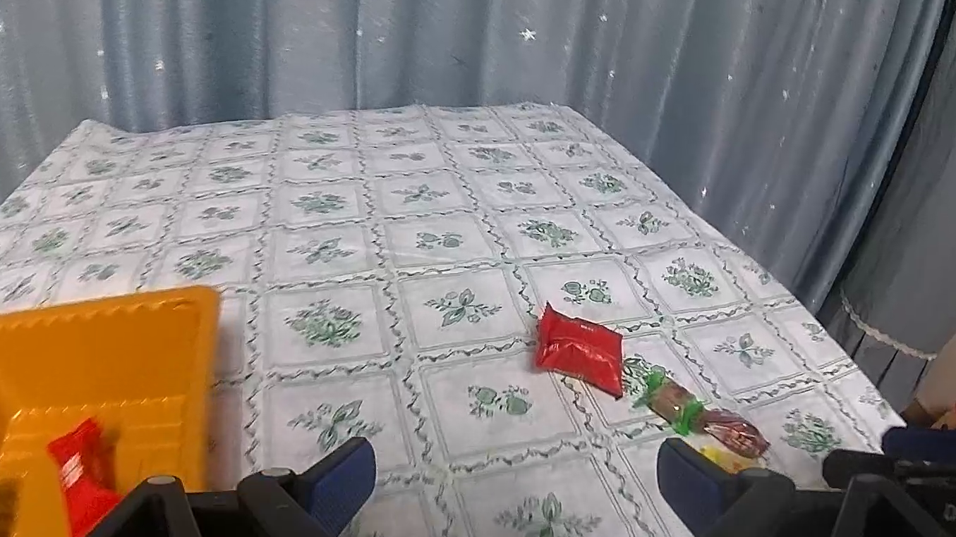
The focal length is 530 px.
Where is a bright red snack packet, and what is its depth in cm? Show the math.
Position in the image: (575, 347)
Edges: (539, 334), (621, 365)
Apparent span = √((621 - 539)² + (365 - 334)²) = 88 px
Physical span ≈ 5.8 cm
Depth = focal length × physical span / apparent span = 530 × 5.8 / 88 = 34.9 cm
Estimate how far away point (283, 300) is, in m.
0.364
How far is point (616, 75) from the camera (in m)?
0.880
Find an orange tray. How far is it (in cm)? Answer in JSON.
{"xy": [132, 359], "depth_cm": 26.0}
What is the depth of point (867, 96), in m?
0.980
